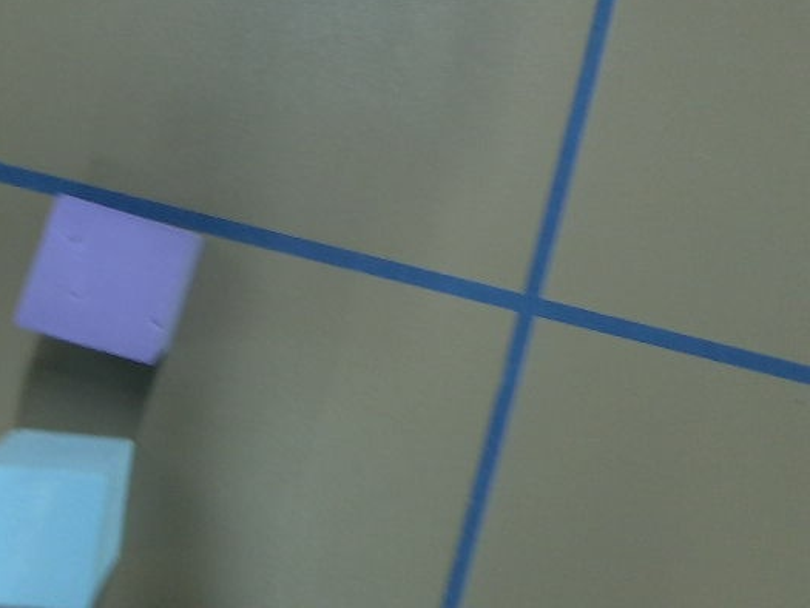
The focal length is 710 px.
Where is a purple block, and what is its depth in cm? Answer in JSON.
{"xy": [111, 272], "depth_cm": 30.9}
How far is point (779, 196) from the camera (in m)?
0.403
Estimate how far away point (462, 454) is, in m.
0.388
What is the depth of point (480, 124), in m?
0.392
